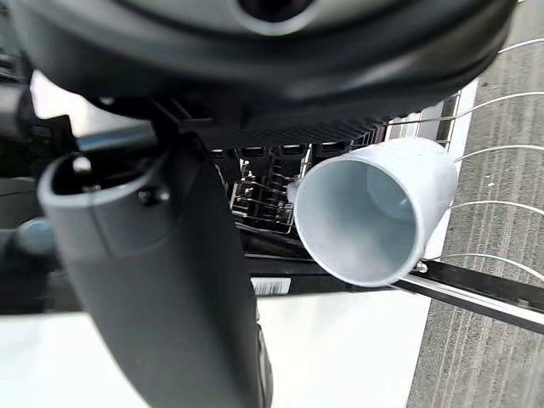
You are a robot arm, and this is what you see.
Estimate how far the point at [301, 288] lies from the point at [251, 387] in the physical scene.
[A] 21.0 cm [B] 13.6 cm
[A] 21.0 cm
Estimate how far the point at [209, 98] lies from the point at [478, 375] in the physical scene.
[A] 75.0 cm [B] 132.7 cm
[A] 75.0 cm
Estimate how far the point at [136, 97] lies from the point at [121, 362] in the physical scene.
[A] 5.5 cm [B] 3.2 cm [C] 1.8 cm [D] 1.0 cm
[A] 5.5 cm
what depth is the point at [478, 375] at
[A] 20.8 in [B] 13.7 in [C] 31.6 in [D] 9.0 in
[A] 20.8 in
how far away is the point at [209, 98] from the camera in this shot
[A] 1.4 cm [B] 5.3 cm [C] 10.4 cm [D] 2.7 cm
[B] 5.3 cm
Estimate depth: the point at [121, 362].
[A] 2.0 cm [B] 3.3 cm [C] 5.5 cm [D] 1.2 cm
[C] 5.5 cm
